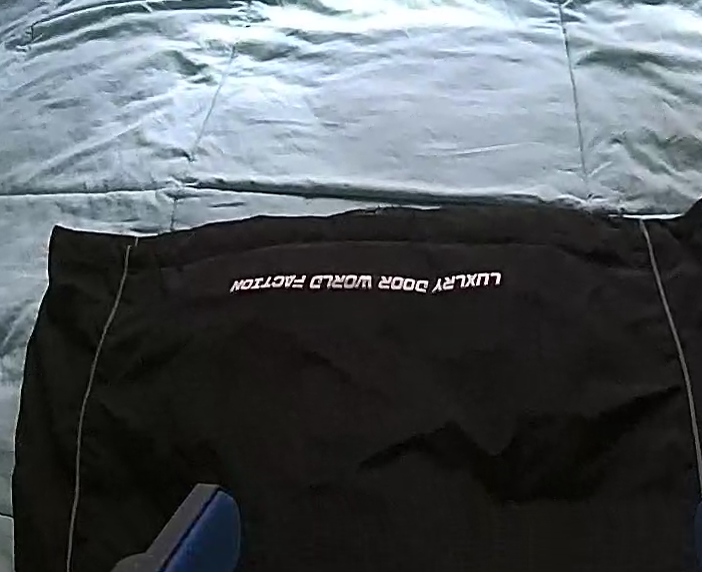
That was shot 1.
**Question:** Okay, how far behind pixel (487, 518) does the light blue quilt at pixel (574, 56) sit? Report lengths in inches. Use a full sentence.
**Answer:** Taking pixel (487, 518) as the reference, the light blue quilt at pixel (574, 56) is farther away by 11 in.

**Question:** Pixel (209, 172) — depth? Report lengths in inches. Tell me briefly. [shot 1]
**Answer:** Looking through the camera, pixel (209, 172) is about 23 in away.

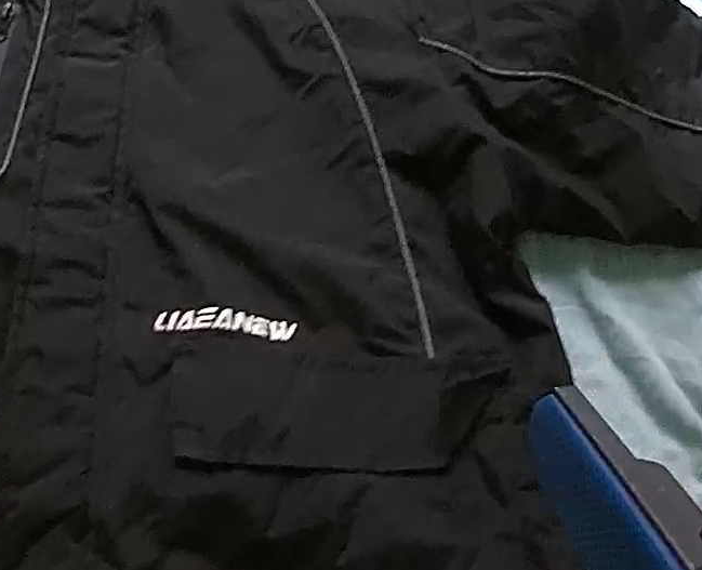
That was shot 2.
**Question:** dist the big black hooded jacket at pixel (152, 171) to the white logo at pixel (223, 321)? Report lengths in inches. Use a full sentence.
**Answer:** Taking depth into account, the big black hooded jacket at pixel (152, 171) and the white logo at pixel (223, 321) are 4 in apart.

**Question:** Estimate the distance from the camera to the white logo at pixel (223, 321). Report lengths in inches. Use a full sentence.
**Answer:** From the viewpoint of this photo, the white logo at pixel (223, 321) is 13 in away.

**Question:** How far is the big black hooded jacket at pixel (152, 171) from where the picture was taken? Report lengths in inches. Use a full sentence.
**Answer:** Judging by eye, the big black hooded jacket at pixel (152, 171) is 14 in from the camera.

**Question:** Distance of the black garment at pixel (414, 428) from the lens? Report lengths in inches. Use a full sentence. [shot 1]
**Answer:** Seen from the camera, the black garment at pixel (414, 428) lies at a depth of 13 in.

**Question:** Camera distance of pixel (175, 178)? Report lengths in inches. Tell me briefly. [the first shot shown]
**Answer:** The range from the camera to pixel (175, 178) is 23 in.

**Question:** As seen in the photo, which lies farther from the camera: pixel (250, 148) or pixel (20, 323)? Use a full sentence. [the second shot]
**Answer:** Of pixel (250, 148) and pixel (20, 323), the more distant from the viewpoint is pixel (250, 148).

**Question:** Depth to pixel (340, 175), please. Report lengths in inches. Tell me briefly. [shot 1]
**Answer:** Pixel (340, 175) has a depth from the camera of 22 in.

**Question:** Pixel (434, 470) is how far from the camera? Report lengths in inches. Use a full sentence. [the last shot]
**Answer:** The distance between the camera and pixel (434, 470) comes out to 13 in.

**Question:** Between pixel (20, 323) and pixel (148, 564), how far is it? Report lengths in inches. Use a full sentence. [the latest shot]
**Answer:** The actual distance between pixel (148, 564) and pixel (20, 323) is close to 5 in.

